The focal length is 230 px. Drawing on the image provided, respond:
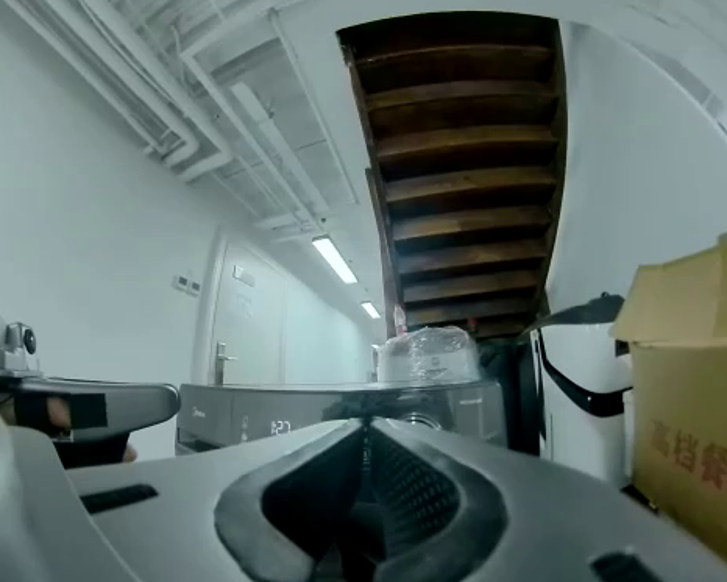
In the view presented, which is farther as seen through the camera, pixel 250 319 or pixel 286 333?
pixel 286 333

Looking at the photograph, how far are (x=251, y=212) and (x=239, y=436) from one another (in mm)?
2291

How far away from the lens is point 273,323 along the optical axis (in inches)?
90.52

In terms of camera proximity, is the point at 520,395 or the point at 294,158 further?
the point at 294,158

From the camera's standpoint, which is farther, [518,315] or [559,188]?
[518,315]

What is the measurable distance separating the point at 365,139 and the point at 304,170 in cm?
58.5

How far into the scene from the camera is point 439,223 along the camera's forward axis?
1.53 m

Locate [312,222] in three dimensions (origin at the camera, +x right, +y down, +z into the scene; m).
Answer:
(-0.473, -0.646, 2.150)

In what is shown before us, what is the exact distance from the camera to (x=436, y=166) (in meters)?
1.37

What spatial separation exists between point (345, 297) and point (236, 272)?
8.642 ft

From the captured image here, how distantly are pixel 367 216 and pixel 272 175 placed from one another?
1026mm

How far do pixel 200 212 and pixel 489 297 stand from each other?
96.91 inches

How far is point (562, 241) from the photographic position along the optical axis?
4.791 feet

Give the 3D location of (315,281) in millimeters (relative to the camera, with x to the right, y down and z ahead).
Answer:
(-690, -139, 3377)

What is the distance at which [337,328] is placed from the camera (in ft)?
13.00

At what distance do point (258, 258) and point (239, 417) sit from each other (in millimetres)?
2140

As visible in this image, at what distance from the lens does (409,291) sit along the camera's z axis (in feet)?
6.25

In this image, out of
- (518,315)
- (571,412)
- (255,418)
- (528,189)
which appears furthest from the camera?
(518,315)

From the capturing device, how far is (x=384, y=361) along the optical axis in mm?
1156

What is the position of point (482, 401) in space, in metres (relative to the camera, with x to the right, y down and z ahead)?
(0.133, 0.122, 0.227)

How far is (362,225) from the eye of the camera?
2.59 m

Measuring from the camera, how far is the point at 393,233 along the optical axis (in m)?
1.59

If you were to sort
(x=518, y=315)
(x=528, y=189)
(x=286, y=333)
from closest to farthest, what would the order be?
(x=528, y=189)
(x=518, y=315)
(x=286, y=333)
